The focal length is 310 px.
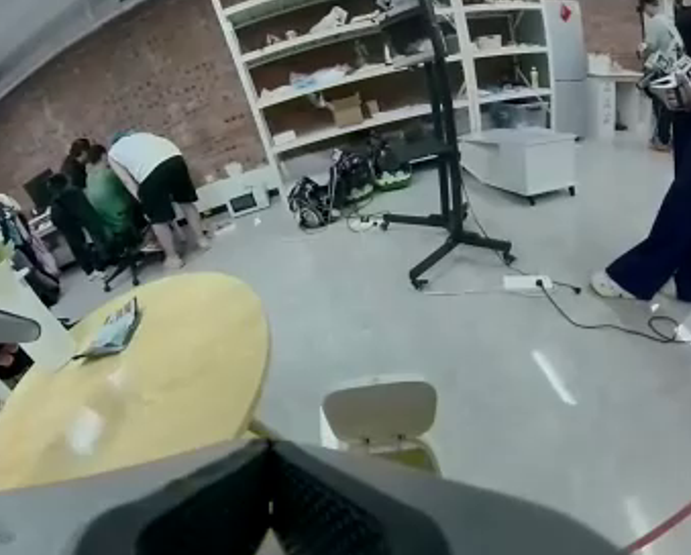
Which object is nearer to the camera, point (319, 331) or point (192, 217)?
point (319, 331)

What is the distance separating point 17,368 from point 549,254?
10.767ft

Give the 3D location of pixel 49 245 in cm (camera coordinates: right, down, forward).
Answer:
(-394.7, -49.0, 297.1)

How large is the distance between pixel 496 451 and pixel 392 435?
0.530 metres

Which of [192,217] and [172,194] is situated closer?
[172,194]

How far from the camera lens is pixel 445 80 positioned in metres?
1.273

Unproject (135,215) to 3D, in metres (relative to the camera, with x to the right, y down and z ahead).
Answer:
(-1.811, -0.577, 2.272)

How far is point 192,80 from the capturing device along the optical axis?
2631mm

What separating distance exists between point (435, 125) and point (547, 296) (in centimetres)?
101.1

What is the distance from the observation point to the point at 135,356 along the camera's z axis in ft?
1.403

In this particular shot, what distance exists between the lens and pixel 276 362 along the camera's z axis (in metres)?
1.346

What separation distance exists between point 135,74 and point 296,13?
1.780 meters

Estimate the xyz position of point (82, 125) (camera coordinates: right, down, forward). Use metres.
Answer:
(-2.878, -1.821, 2.502)

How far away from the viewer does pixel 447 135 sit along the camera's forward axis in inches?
55.73

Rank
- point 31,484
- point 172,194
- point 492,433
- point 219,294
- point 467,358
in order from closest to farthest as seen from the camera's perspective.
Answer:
point 31,484, point 219,294, point 492,433, point 467,358, point 172,194

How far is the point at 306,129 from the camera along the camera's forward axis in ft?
9.968

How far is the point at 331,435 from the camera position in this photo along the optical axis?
100.1 centimetres

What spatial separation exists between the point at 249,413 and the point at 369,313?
1210 millimetres

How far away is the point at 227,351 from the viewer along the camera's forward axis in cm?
40.6

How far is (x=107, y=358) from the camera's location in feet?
1.425

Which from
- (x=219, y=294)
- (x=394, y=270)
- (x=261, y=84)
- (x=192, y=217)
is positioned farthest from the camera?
(x=261, y=84)

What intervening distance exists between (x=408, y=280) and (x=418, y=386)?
4.061 ft

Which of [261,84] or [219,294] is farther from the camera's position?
[261,84]
